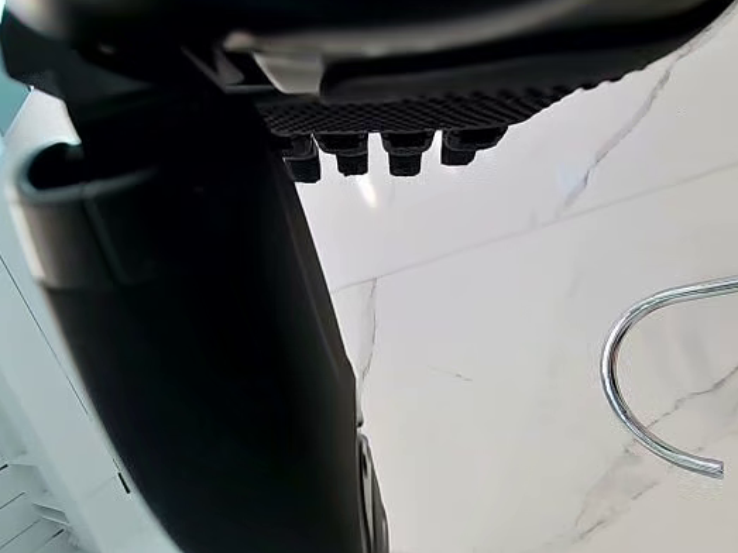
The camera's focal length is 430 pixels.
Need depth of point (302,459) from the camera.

Maybe 0.064 meters.

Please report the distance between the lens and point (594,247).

0.616 meters.

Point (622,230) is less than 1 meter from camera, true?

Yes.

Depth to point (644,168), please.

Close to 0.566 meters.

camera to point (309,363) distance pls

I'd estimate 0.063 meters.

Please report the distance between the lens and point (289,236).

Roughly 0.059 meters.

